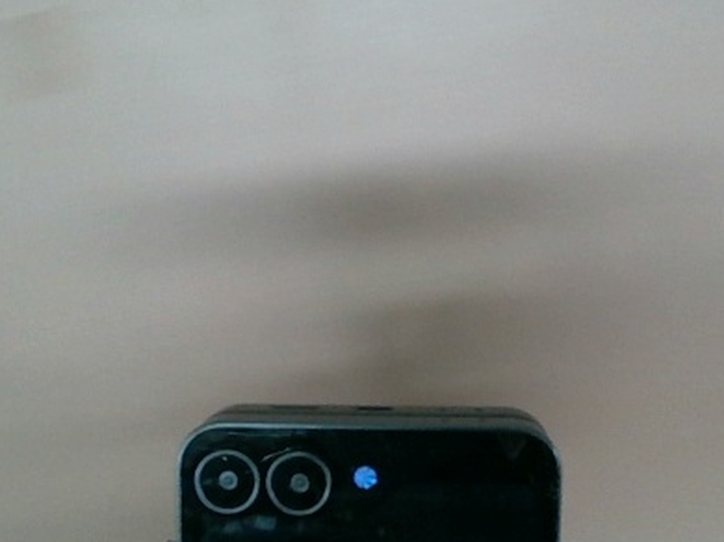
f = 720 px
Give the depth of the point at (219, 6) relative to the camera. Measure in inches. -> 11.0 inches
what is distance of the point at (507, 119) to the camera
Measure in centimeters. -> 28.7 centimeters
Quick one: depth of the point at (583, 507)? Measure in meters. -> 0.330 meters
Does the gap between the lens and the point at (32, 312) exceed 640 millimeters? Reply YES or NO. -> NO
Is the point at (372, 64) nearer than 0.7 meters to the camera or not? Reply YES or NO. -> YES
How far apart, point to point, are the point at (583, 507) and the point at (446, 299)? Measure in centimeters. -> 12.3 centimeters
